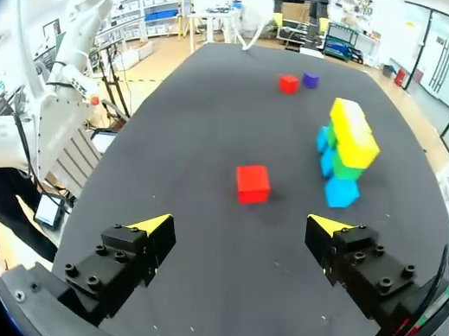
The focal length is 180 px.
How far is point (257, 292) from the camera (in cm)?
13.5
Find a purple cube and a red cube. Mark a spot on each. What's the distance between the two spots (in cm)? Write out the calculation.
Purple cube: at (311, 79), depth: about 38.9 cm
Red cube: at (253, 186), depth: about 18.3 cm
Difference in the image plane: about 25.4 cm
Depth difference = 38.9 - 18.3 = 20.6 cm
Straight-line distance = sqrt(difference in the image plane^2 + depth difference^2) = sqrt(25.4^2 + 20.6^2) = 32.7 cm
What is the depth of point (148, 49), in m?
2.681
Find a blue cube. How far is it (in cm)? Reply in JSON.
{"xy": [342, 192], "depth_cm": 18.5}
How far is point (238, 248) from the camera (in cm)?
16.5
